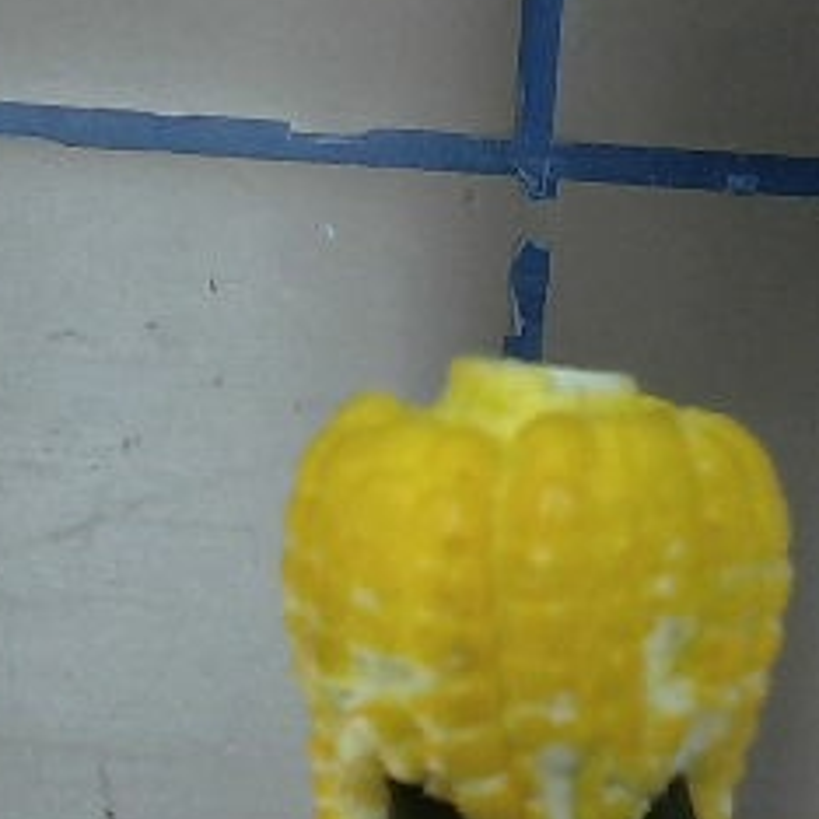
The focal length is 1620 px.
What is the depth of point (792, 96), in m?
0.405
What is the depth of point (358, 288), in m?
0.418
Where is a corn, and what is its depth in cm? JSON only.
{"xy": [540, 575], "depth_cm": 13.5}
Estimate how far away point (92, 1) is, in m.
0.404
